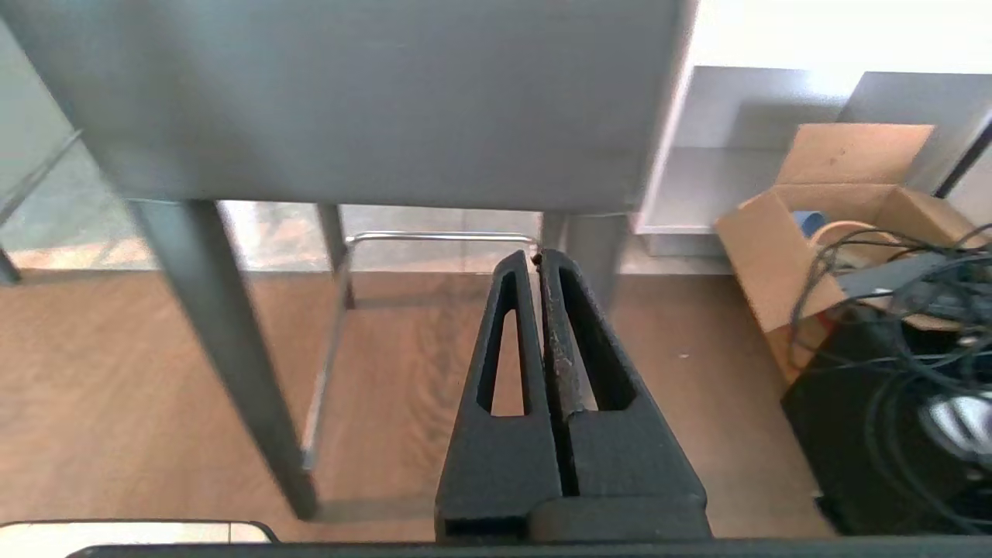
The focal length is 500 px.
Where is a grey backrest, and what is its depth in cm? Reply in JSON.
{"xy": [456, 103], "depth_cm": 30.4}
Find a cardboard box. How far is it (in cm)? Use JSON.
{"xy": [845, 165], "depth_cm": 95.7}
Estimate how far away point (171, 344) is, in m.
0.942
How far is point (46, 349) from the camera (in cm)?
91.9
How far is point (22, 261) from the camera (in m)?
1.076
